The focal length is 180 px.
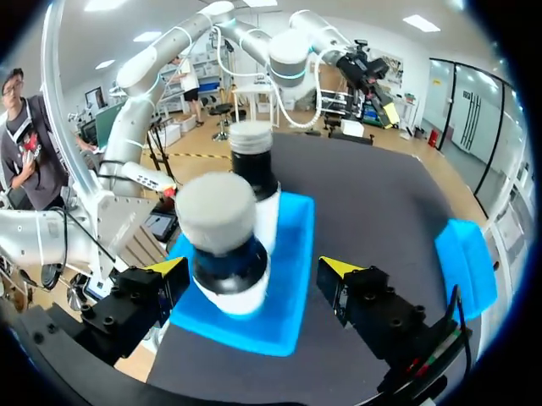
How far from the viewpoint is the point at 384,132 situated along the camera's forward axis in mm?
2786

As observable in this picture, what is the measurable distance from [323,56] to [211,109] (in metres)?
2.424

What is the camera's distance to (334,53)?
28.1 cm

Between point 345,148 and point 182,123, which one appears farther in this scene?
point 182,123

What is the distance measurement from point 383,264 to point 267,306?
0.700ft

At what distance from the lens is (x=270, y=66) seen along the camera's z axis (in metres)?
0.387

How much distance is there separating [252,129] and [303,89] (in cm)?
411.3

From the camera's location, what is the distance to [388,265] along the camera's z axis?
24.5cm

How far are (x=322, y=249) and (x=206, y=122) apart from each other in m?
3.443

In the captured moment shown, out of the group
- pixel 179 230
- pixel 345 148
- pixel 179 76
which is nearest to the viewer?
pixel 345 148

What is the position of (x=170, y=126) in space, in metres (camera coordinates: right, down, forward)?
(-1.496, -1.186, 2.520)

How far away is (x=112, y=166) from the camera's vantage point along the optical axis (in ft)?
1.110

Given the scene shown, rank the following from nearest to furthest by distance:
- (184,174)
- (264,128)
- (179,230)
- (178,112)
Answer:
(264,128) → (179,230) → (184,174) → (178,112)

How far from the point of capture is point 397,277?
224 millimetres

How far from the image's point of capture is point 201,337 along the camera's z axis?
18.7cm

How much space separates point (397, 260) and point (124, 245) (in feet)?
2.028

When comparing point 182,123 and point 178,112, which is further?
point 178,112

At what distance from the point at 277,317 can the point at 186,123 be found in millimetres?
3189

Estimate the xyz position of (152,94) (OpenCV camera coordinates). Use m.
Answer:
(-0.328, -0.313, 0.397)

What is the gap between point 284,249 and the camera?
28.3cm

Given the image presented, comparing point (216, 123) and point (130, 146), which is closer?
point (130, 146)

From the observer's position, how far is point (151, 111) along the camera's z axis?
16.56 inches

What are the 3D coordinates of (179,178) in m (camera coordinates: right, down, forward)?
(-0.873, -0.213, 1.759)
